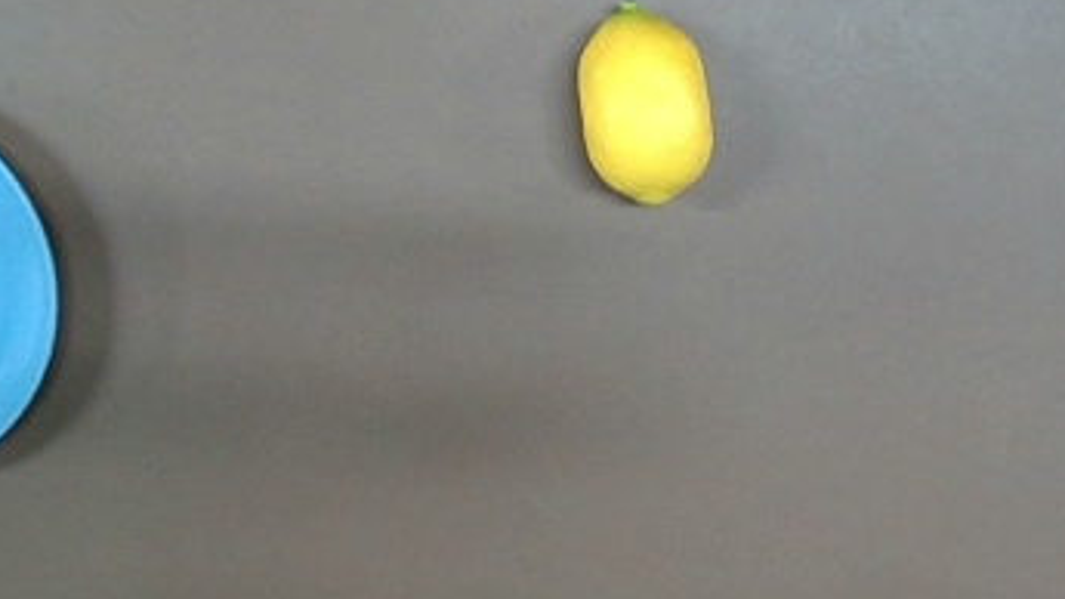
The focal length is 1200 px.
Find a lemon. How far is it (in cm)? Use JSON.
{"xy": [643, 106], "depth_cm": 52.9}
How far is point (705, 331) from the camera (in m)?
0.598
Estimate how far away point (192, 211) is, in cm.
58.7
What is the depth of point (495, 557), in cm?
61.8
